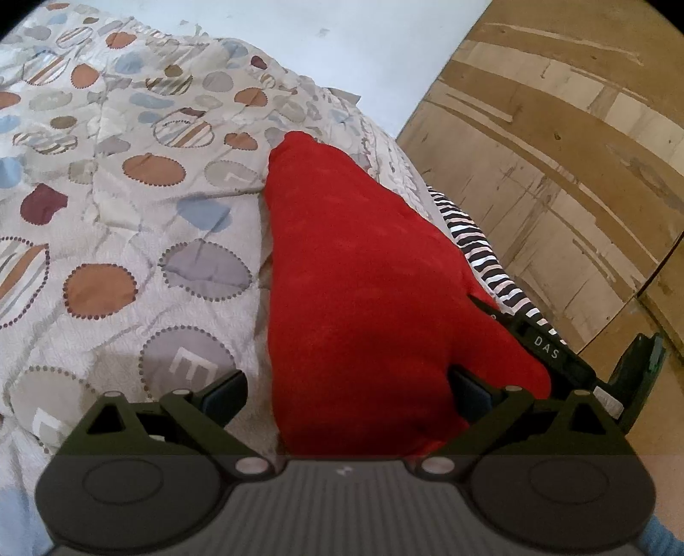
Do you have the patterned bedspread in sight? Reply YES or NO.
YES

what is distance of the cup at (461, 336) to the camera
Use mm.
The camera can't see the cup from here.

Distance of the wooden panel wall at (555, 150) from the lens (mm)?
775 millimeters

